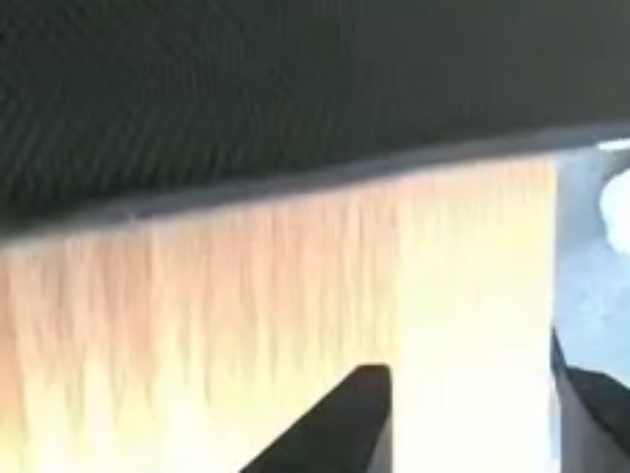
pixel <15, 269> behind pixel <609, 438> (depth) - 5.9 centimetres
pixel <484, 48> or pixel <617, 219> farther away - pixel <617, 219>
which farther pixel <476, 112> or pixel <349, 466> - pixel <476, 112>
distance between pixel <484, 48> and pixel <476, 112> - 0.8 centimetres
